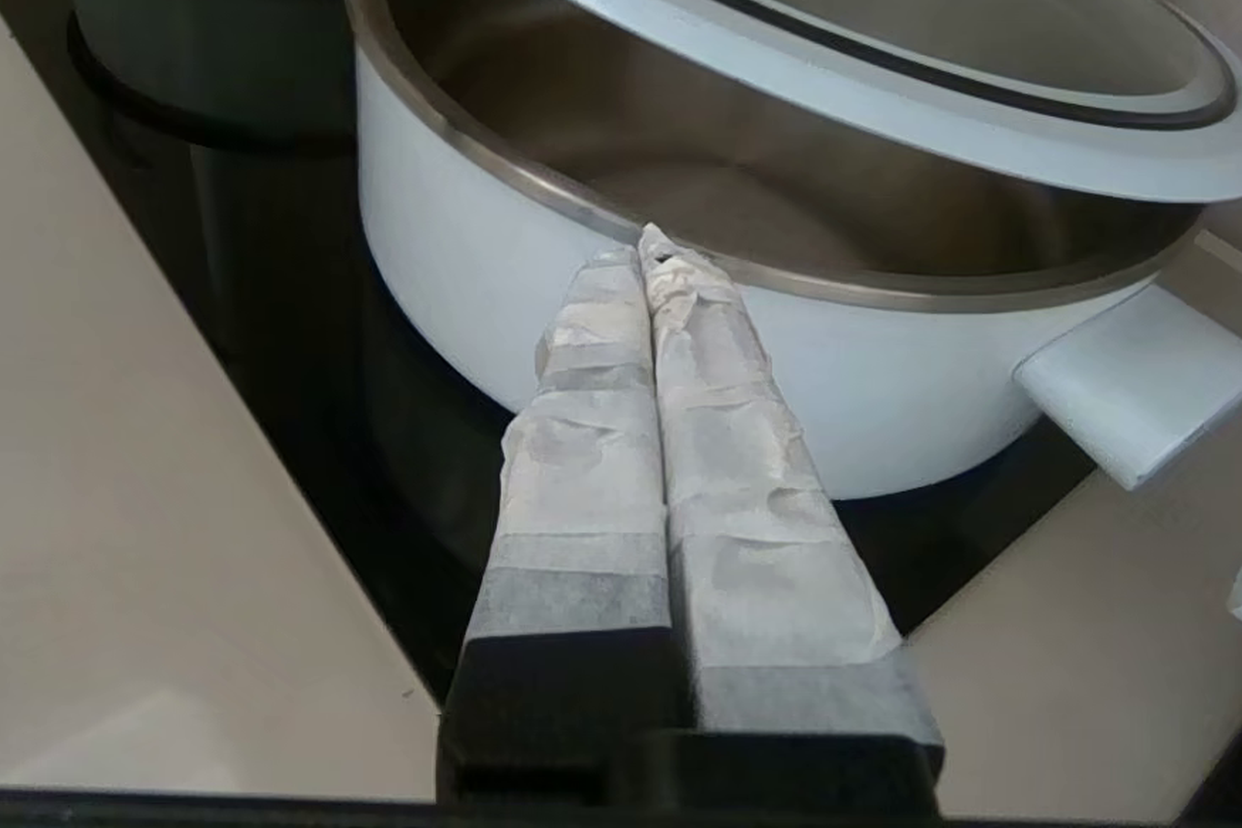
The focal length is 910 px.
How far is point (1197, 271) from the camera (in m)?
0.429
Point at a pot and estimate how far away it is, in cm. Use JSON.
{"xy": [483, 48], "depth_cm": 43.0}
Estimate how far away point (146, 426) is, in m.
0.296
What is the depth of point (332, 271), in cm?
35.6
